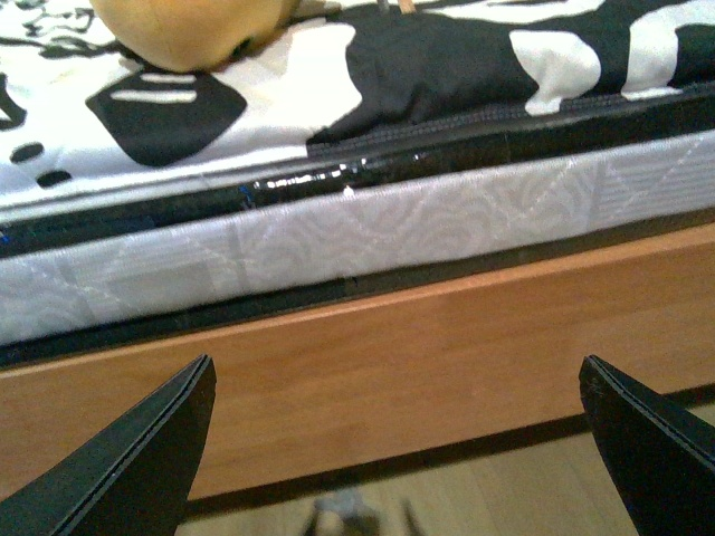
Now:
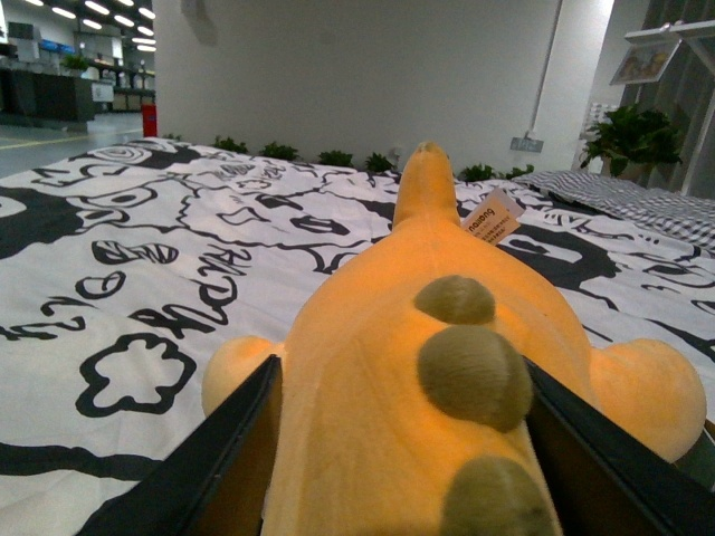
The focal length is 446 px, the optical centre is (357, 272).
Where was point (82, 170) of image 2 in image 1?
out of view
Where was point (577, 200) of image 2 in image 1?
out of view
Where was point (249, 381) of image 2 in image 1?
on the gripper
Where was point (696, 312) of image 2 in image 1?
out of view
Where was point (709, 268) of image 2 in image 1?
out of view
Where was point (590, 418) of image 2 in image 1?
on the gripper
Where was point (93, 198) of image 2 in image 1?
out of view
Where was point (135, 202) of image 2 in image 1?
out of view
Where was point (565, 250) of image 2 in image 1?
out of view
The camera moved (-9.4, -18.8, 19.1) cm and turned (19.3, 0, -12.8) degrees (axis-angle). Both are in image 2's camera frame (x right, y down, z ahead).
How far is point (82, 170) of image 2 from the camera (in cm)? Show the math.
In image 1: out of view, so can't triangulate
Depth by eye ≈ 79.6 cm
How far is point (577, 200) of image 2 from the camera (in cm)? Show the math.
In image 1: out of view, so can't triangulate
Depth by eye ≈ 109.6 cm
